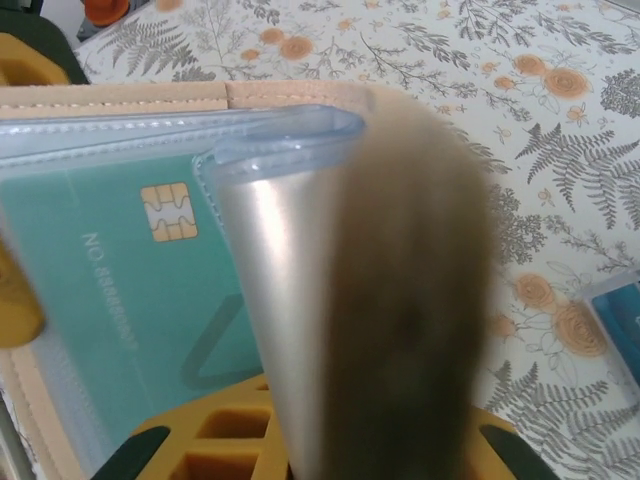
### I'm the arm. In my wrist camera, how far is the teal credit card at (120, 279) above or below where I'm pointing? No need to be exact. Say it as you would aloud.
Twenty-five millimetres up

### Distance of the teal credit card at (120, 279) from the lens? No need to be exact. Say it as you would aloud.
Eighty-eight millimetres

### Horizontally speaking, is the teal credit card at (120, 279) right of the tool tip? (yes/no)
No

